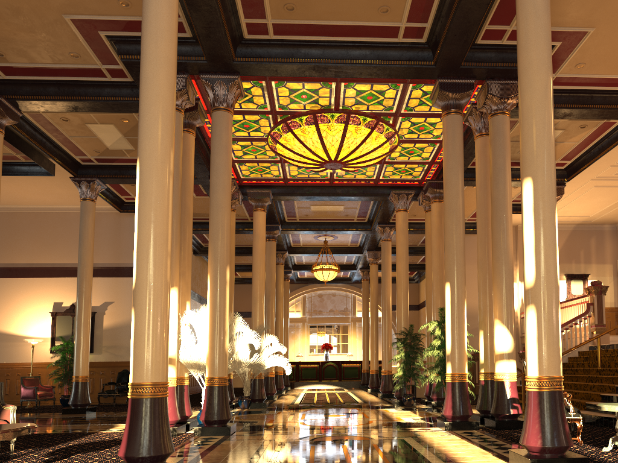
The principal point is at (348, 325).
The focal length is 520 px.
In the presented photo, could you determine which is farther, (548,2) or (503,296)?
(503,296)

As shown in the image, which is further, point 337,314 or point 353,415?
point 337,314

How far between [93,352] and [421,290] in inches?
725

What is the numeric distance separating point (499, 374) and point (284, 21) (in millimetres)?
6455

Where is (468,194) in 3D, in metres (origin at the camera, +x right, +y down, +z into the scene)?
(3.52, -3.94, 15.84)

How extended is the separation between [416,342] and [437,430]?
5107 mm

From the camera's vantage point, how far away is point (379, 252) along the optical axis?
21.9m

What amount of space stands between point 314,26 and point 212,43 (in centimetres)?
156

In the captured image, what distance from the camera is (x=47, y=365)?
53.6 ft

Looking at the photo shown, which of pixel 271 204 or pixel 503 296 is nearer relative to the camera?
pixel 503 296

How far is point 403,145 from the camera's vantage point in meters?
12.2

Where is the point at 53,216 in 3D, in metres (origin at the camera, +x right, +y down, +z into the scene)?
(-9.52, -3.47, 16.73)

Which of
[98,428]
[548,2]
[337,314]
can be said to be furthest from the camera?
[337,314]

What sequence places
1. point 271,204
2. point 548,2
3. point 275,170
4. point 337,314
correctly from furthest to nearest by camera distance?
point 337,314
point 271,204
point 275,170
point 548,2

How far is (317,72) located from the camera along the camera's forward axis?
28.4 ft

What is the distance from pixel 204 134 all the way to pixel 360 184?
479cm

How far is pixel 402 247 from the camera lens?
14464 mm

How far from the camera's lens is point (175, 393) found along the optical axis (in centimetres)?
847

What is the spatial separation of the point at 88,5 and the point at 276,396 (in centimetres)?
1202

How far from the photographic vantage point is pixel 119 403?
1637 cm

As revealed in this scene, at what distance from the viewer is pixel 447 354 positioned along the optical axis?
8.73 metres

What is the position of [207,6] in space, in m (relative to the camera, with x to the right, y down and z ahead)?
(-1.97, -4.27, 7.03)

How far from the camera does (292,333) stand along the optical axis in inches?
1193
